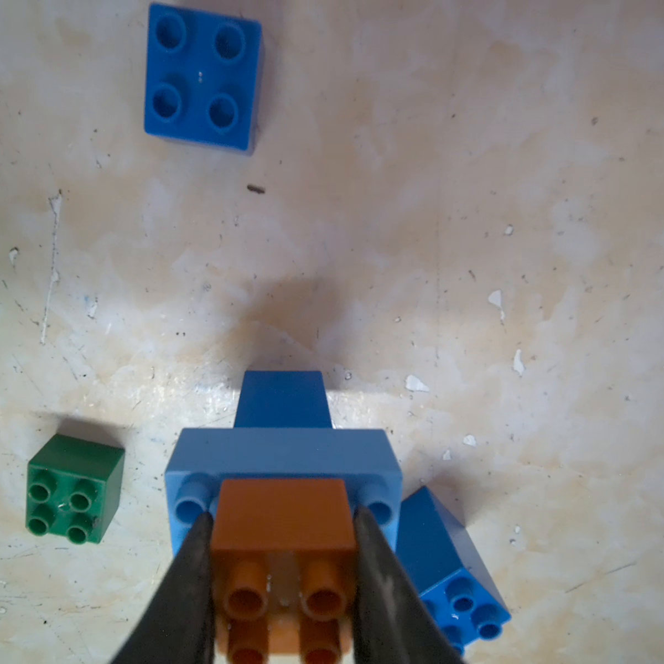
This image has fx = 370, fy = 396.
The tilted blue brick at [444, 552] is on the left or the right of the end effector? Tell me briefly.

Should be right.

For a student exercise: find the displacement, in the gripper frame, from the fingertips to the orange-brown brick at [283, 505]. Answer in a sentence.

The orange-brown brick at [283, 505] is 0 millimeters right, 13 millimeters up and 3 millimeters back.

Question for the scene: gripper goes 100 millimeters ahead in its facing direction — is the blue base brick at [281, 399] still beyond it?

No

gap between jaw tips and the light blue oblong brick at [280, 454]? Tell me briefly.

Around 18 millimeters, I'd say.

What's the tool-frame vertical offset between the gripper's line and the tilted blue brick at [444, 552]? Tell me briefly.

About 48 millimeters down.

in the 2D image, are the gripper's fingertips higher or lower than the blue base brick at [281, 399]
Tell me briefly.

In the 2D image, the gripper's fingertips appear lower than the blue base brick at [281, 399].

